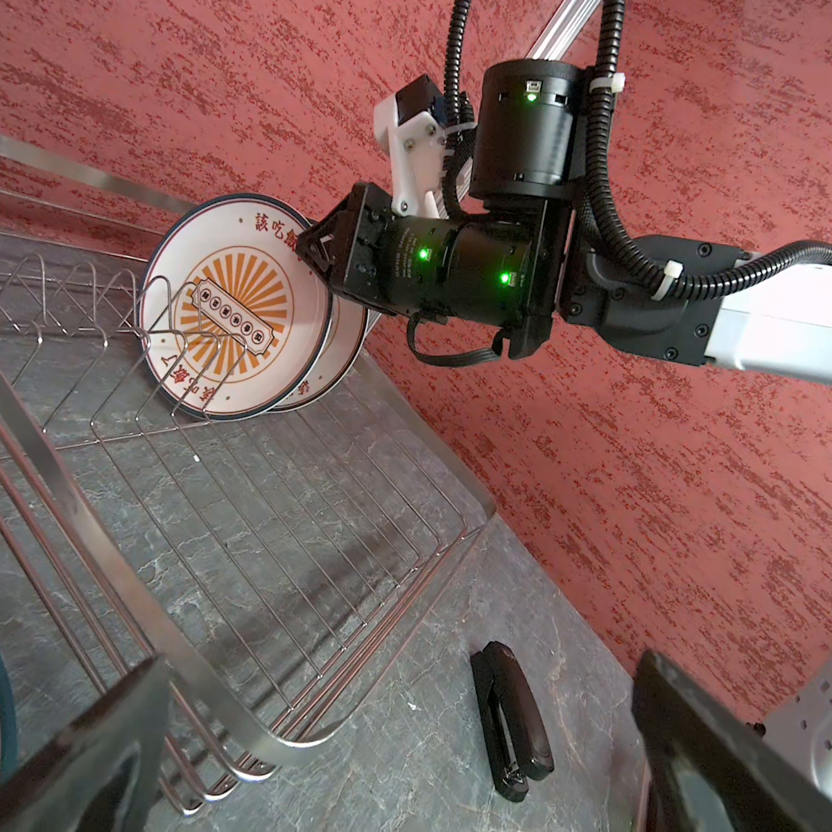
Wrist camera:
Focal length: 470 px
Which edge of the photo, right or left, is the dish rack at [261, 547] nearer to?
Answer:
left
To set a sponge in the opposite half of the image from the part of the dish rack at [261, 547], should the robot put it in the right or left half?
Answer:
right
